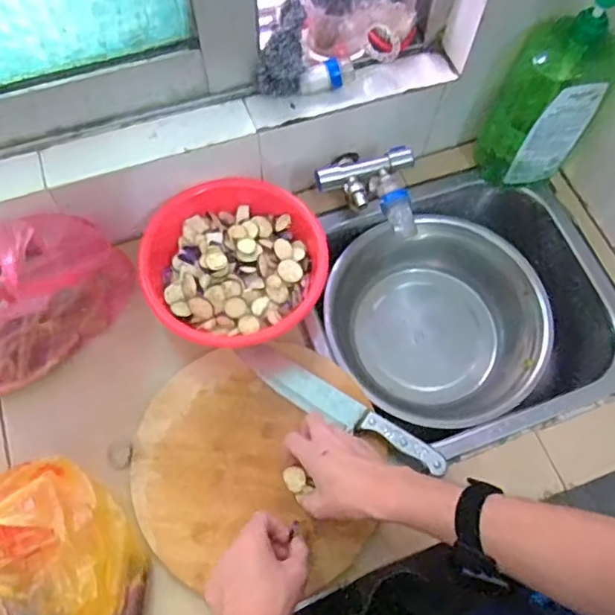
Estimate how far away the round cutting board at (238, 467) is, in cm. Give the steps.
Edges: (306, 348), (306, 595)
Physical size ≈ 29.7 cm
Size in the image = 595 − 348 = 247 px
Focal length ≈ 560 px
Depth = focal length × physical size ÷ size in the image = 560 × 29.7 ÷ 247 = 67.3 cm
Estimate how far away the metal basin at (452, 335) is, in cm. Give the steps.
Edges: (324, 322), (554, 322)
Physical size ≈ 34.1 cm
Size in the image = 554 − 324 = 230 px
Depth = focal length × physical size ÷ size in the image = 560 × 34.1 ÷ 230 = 83.0 cm
